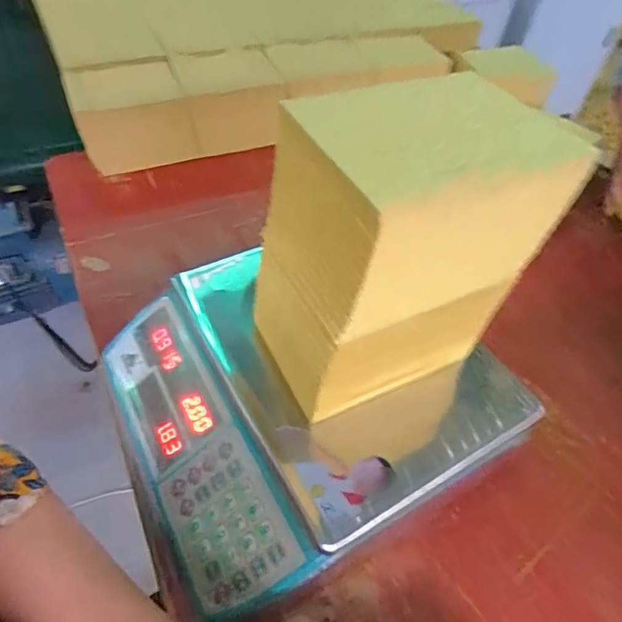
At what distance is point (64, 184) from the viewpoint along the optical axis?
0.76m

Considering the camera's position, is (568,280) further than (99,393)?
No

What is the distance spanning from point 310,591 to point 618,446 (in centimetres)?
35.8

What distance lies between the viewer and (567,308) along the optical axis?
628mm

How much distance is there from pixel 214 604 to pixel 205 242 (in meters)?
0.49

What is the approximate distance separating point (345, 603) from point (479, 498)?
0.16 metres

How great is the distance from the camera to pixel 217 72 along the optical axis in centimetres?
80.7

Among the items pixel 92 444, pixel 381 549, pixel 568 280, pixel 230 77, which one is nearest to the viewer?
pixel 381 549

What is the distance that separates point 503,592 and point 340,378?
249 millimetres

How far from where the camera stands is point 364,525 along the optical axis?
337 millimetres

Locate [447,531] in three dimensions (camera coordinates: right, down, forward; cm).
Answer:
(12.3, 19.8, 42.6)

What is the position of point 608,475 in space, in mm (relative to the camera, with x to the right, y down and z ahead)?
(301, 166, 480)

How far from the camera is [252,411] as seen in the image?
393mm

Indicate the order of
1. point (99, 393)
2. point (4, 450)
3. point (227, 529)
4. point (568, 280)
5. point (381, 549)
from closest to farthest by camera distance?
1. point (4, 450)
2. point (227, 529)
3. point (381, 549)
4. point (568, 280)
5. point (99, 393)

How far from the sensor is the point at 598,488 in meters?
0.47

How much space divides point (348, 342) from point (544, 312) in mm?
401

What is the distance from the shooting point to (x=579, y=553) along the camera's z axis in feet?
1.41

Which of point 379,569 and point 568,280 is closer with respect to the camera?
point 379,569

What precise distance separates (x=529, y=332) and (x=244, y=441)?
0.38 m

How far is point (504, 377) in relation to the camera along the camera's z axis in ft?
1.37

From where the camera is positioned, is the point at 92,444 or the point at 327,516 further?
the point at 92,444

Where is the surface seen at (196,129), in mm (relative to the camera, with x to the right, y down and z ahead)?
(-175, -276, 721)

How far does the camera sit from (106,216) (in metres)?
0.78
